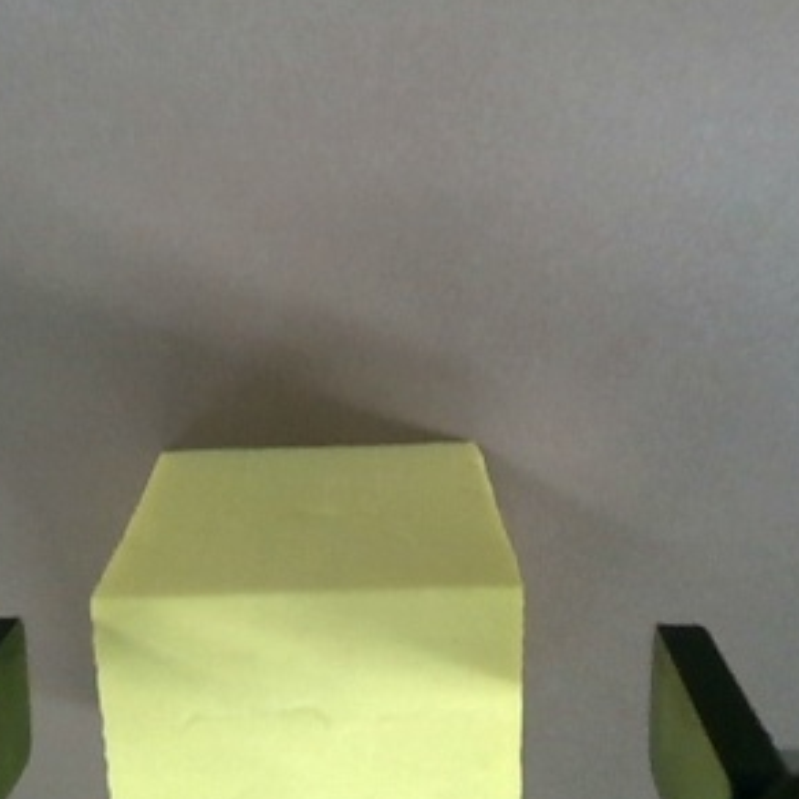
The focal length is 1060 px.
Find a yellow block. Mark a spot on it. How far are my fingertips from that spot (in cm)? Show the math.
Where the fingertips would meet: pixel (338, 683), depth ≈ 16.4 cm
Yellow block: pixel (307, 611), depth ≈ 15.3 cm
Ahead = object depth - fingertip depth = 15.3 - 16.4 = -1.1 cm
Right of the fingertips ≈ -0.4 cm
Down from the fingertips ≈ -1.5 cm
Total distance = sqrt(ahead^2 + right^2 + down^2) = sqrt((-1.1)^2 + (-0.4)^2 + (-1.5)^2) = 1.9 cm
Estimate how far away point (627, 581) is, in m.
0.217
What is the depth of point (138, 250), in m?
0.200
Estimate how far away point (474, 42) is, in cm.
19.4
